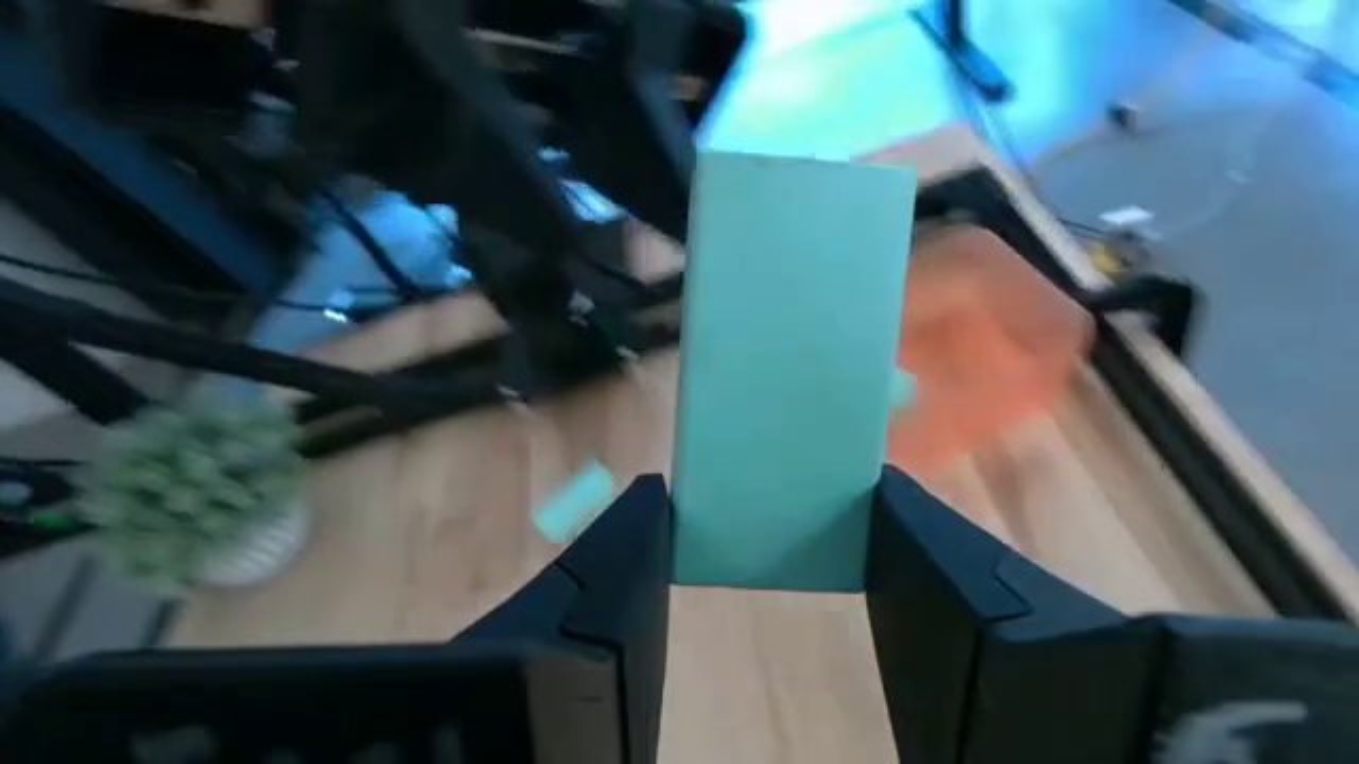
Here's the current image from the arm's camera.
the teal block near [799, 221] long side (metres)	0.06
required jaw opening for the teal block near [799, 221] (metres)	0.03
